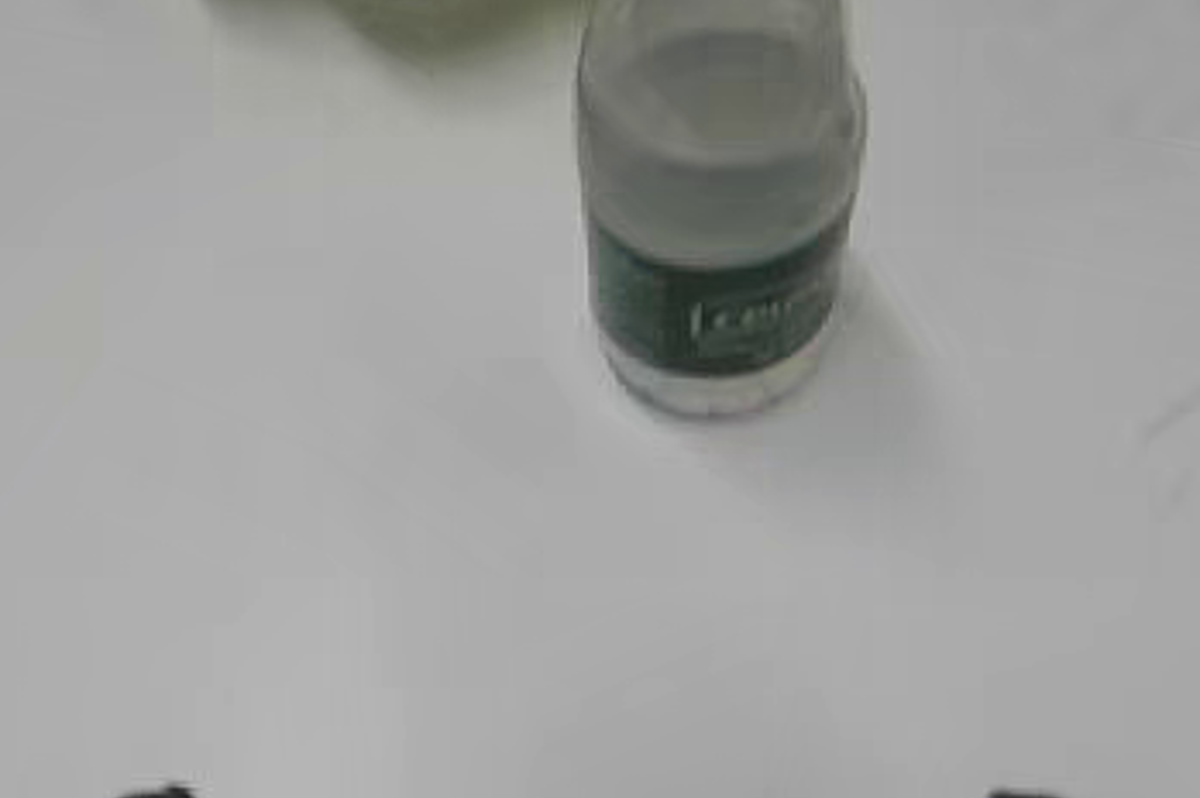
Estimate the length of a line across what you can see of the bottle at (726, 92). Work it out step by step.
Physical size ≈ 5.4 cm
Edge pixels: (579, 92), (861, 92)
Size in the image = 861 - 579 = 282 px
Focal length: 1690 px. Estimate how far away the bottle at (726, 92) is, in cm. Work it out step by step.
Distance from the camera = focal length * physical size / size in the image = 1690 * 5.4 / 282 = 32.4 cm
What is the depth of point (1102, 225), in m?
0.436
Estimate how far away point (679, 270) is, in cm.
35.0
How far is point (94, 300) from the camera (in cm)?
44.5
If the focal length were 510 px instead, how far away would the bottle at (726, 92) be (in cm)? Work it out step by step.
Distance from the camera = focal length * physical size / size in the image = 510 * 5.4 / 282 = 9.8 cm
